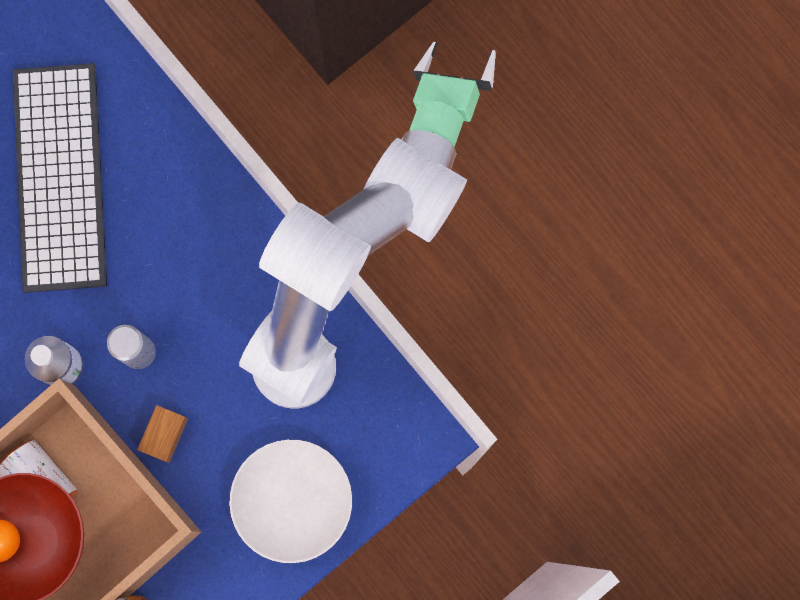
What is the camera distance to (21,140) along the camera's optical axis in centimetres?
258.4

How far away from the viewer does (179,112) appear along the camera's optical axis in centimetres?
260.7

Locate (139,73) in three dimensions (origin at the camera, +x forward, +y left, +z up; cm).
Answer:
(261.6, 41.5, 36.0)

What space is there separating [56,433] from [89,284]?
0.235 meters

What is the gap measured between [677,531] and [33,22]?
1692 mm

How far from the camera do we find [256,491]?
98.86 inches

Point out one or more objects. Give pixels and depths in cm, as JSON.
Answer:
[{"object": "keyboard", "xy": [59, 178], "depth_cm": 257.5}, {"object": "bottle", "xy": [53, 360], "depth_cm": 242.1}]

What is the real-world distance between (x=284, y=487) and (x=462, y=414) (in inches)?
12.04

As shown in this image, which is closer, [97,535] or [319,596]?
[97,535]

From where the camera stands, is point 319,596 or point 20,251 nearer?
point 20,251

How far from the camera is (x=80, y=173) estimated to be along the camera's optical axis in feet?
8.459

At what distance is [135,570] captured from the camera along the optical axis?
2.384m

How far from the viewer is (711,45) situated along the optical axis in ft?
11.757

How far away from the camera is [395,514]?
2.514m

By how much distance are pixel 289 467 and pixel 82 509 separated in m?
0.323

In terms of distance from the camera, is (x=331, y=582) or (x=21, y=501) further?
(x=331, y=582)

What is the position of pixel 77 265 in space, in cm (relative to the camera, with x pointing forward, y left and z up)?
(255.4, 50.1, 5.4)

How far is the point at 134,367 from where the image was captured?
2518 mm
